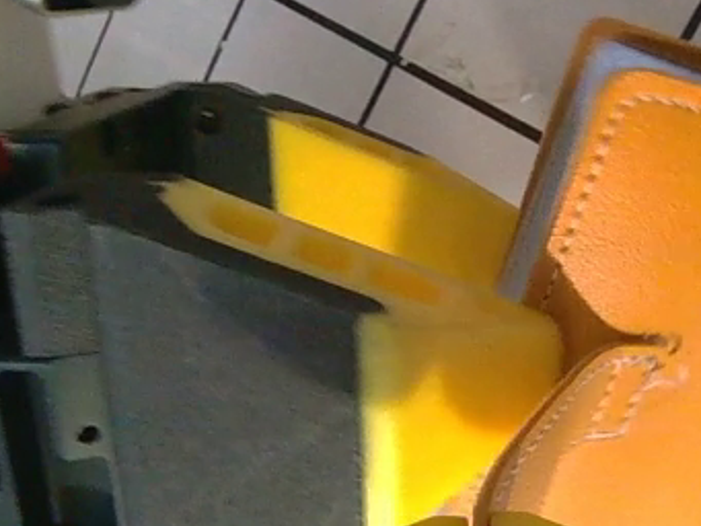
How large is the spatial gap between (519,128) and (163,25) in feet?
0.702

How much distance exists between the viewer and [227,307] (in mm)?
102

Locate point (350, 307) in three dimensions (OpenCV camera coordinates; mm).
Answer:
(0, 5, 101)

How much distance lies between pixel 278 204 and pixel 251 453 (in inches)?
3.06

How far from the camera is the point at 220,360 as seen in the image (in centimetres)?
10.4

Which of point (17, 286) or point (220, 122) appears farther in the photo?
point (220, 122)

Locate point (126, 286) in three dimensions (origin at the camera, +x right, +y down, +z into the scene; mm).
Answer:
(-27, 3, 103)

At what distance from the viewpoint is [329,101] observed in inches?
12.14

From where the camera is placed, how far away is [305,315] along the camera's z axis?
0.328ft

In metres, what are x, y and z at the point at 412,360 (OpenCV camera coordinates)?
(0.008, 0.012, 0.102)

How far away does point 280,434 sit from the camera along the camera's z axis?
106 mm

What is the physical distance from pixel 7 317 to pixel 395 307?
0.063 m

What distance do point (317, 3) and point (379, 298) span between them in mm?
241

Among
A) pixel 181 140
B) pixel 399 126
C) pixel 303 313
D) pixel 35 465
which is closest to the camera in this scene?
pixel 303 313

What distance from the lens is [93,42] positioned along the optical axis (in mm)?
438

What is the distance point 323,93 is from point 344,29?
25mm

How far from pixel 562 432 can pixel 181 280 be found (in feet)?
0.203

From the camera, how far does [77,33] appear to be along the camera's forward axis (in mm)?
451

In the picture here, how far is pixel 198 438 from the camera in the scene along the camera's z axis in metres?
0.108

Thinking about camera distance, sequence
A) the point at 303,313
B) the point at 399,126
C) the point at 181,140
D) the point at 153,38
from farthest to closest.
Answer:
1. the point at 153,38
2. the point at 399,126
3. the point at 181,140
4. the point at 303,313

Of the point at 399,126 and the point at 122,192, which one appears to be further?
the point at 399,126

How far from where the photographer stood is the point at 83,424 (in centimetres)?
11.6

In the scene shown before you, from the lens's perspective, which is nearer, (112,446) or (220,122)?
(112,446)
